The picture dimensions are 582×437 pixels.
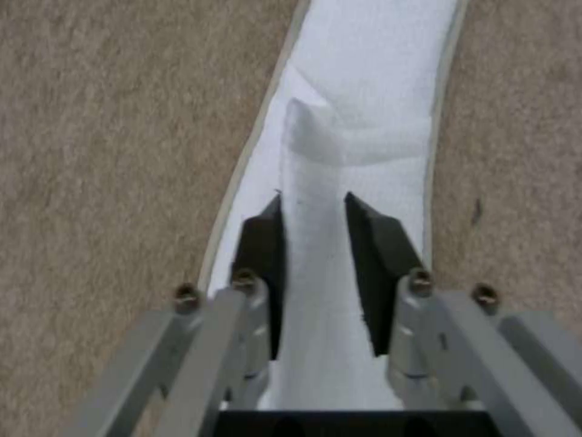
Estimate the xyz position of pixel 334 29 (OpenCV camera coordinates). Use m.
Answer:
(0.026, -0.084, 0.172)

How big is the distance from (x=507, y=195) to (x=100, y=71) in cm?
22.5

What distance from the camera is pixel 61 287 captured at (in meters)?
0.150

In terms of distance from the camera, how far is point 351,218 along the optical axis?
125 mm

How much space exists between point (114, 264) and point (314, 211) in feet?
0.343

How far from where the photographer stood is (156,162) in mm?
156

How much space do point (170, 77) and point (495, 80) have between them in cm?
17.7

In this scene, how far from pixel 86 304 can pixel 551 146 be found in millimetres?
246

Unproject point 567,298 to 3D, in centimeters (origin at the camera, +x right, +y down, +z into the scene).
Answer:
(13.3, 2.9, 14.0)

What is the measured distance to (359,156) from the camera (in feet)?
0.523

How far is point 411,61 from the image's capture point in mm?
166

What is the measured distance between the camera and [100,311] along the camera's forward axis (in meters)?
0.147

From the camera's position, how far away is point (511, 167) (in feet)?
0.488

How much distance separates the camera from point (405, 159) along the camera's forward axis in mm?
162

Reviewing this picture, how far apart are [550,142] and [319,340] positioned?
0.462 feet

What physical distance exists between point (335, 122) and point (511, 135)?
91 mm

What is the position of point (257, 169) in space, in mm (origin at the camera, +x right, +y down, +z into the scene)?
(-18, -20, 159)

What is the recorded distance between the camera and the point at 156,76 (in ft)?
0.535
